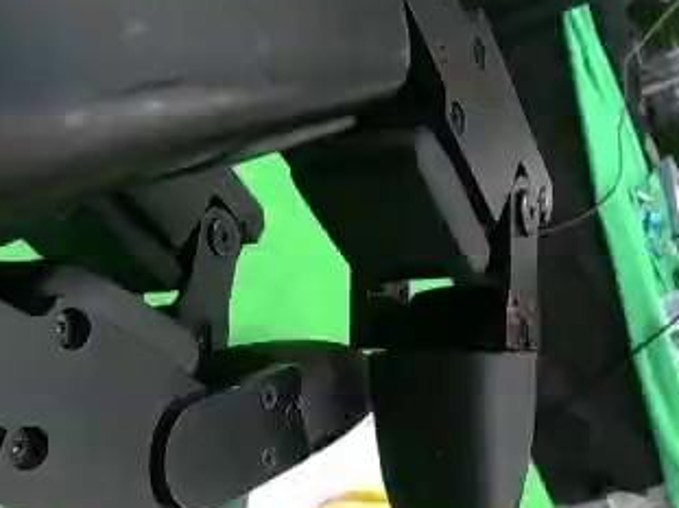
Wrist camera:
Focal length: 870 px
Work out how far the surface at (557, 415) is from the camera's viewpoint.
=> approximately 41.4 in
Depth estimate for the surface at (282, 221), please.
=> approximately 15.0 in
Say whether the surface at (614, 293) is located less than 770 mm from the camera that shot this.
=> no
